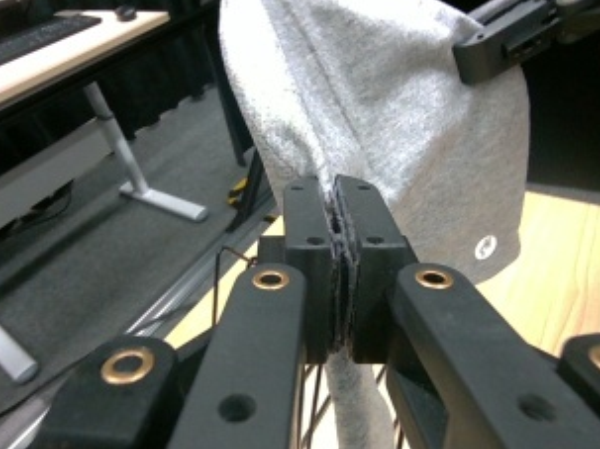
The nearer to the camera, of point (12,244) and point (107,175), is point (12,244).
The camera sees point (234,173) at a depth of 189 cm.
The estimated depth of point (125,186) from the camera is 186 cm.
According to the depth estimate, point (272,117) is 13 cm from the camera.
